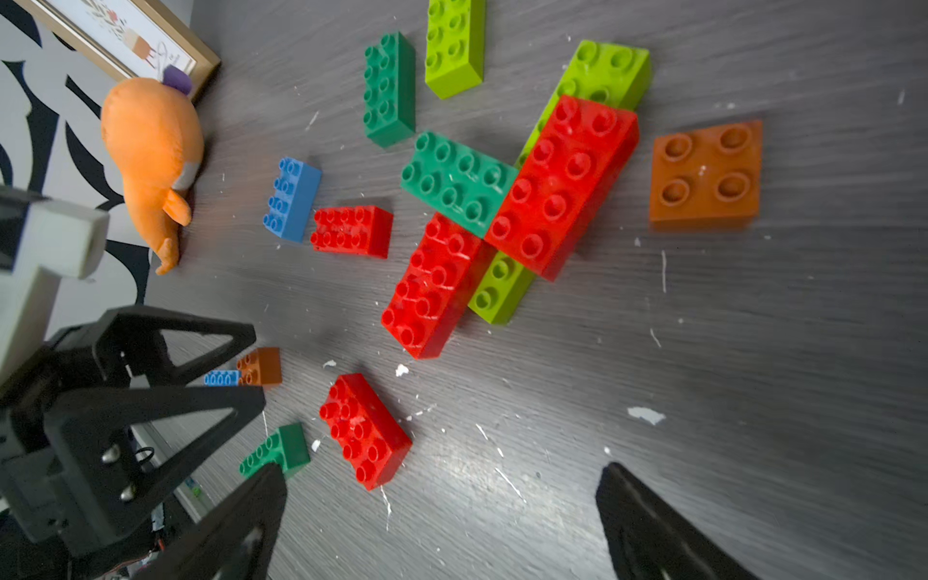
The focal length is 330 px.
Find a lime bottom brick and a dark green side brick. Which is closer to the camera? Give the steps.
Lime bottom brick: at (507, 281), depth ~ 16.0 cm
Dark green side brick: at (388, 57), depth ~ 22.4 cm
Comparison: 16.0 < 22.4
Answer: lime bottom brick
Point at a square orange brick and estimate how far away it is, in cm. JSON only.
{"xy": [707, 162], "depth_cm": 11.9}
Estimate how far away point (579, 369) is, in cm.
15.4
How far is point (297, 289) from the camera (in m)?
0.302
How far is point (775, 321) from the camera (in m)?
0.118
